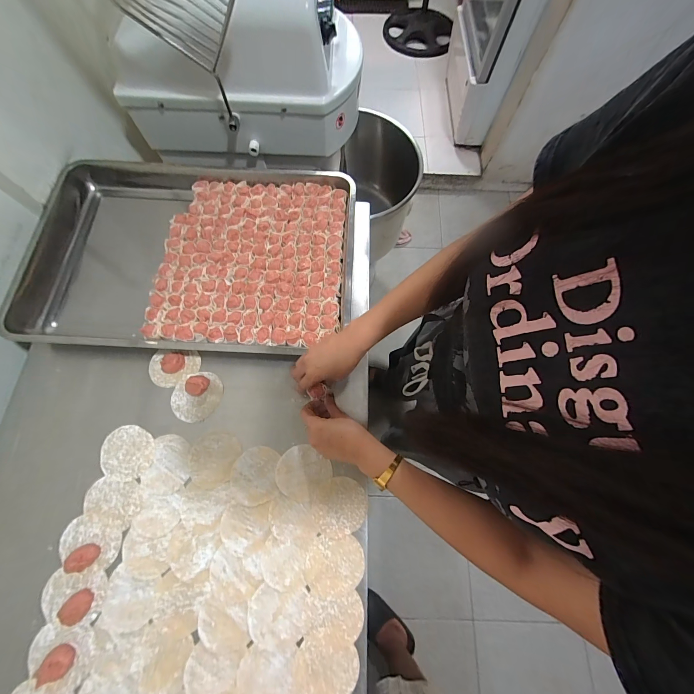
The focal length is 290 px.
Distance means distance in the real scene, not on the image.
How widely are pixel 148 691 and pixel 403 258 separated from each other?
1.518 m

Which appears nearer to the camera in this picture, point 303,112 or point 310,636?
point 310,636

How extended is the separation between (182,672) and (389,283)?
1.350 meters

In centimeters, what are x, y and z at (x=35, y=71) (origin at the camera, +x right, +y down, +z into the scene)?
(-58.8, -52.1, 55.5)

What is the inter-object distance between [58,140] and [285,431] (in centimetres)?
74.4

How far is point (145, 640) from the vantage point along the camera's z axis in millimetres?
402

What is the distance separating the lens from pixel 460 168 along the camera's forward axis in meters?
1.557

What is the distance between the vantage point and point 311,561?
1.421ft

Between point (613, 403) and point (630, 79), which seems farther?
point (630, 79)

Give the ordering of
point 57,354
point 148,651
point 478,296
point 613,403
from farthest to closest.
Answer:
point 57,354 → point 148,651 → point 478,296 → point 613,403

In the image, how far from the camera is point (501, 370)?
0.675ft

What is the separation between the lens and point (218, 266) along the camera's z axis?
21.74 inches

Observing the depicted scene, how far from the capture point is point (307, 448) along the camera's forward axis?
48.6 centimetres

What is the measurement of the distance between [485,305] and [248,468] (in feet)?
1.403

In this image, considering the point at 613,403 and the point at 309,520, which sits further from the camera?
the point at 309,520

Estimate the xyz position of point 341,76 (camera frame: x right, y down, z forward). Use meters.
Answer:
(-0.013, -0.660, 0.715)

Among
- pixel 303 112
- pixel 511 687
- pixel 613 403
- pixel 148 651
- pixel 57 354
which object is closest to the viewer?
pixel 613 403

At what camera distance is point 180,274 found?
21.56 inches

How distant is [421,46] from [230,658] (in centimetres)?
293.1

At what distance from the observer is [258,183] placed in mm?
614

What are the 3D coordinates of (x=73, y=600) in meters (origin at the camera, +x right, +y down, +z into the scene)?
(-0.381, 0.353, 0.409)

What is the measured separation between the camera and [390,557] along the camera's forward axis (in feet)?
3.733

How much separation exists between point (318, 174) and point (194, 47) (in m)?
0.298
